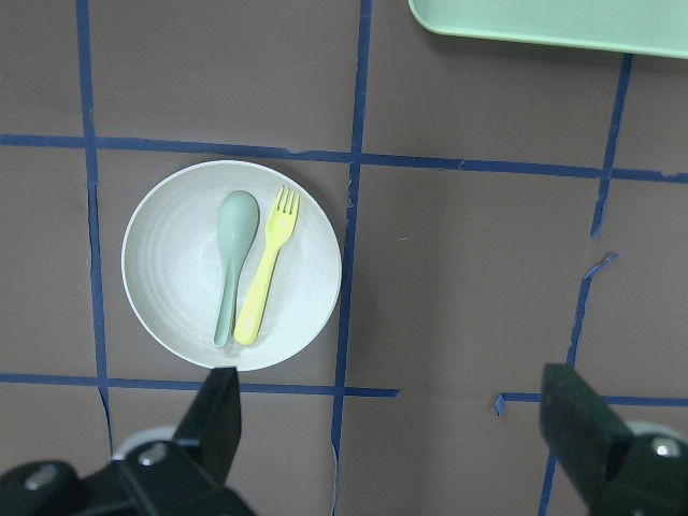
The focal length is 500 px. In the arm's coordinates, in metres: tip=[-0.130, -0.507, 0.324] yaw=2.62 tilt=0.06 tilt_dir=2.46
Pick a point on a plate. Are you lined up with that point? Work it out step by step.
Plate: at (161, 259)
Going straight down, the gripper lands at: (351, 223)
Error right in the image ≈ -0.179 m
Error up in the image ≈ -0.029 m
Image right, in the arm's axes = (cos(yaw), sin(yaw)) = (cos(2.62), sin(2.62)) = (-0.867, 0.498)
Image up, in the arm's axes = (-sin(yaw), cos(yaw)) = (-0.498, -0.867)
Move = error right × image right + error up × image up = -0.179 × (-0.867, 0.498) + (-0.029) × (-0.498, -0.867) = (0.170, -0.064) m
New position = tip + move = (-0.130, -0.507) + (0.170, -0.064) = (0.040, -0.571) m
Distance to move = √(0.170² + (-0.064)²) = 0.182 m
Lined up (within 0.02 m)? 0.182 ≥ 0.02, so no
